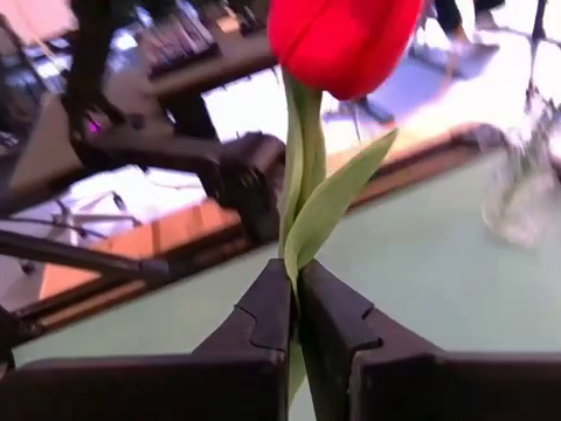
Input: Which of the spot at pixel column 9, row 126 and the spot at pixel column 246, row 254 is the camera farther from? Answer in a sentence.
Output: Between the spot at pixel column 246, row 254 and the spot at pixel column 9, row 126, the one that lies farther from the camera is the spot at pixel column 9, row 126.
Input: Let me know the depth of the spot at pixel column 167, row 161. Measure in m. Answer in a sentence.
Output: Relative to the camera, the spot at pixel column 167, row 161 sits at a depth of 0.49 metres.
Input: Of the spot at pixel column 57, row 212 and the spot at pixel column 142, row 109, which has the smaller depth? Answer in a sentence.
Output: Of the two, the spot at pixel column 57, row 212 and the spot at pixel column 142, row 109, the one nearest the camera is the spot at pixel column 142, row 109.
Input: How far are the spot at pixel column 246, row 254 and the spot at pixel column 57, row 212 from each other? Measure in m. Answer in a sentence.
Output: From the spot at pixel column 246, row 254 to the spot at pixel column 57, row 212 it is 2.05 metres.
Input: Say the depth of the spot at pixel column 97, row 197. Measure in m. Answer in a sentence.
Output: The depth of the spot at pixel column 97, row 197 is 2.39 metres.
Input: The spot at pixel column 167, row 161 and the spot at pixel column 158, row 180: distance? Measure in m. Answer in a sentence.
Output: From the spot at pixel column 167, row 161 to the spot at pixel column 158, row 180 it is 2.01 metres.
Input: How far away does the spot at pixel column 158, row 180 sit from the point where this was shot? Measure in m. Answer in a sentence.
Output: From where the picture was taken, the spot at pixel column 158, row 180 is about 2.39 metres away.
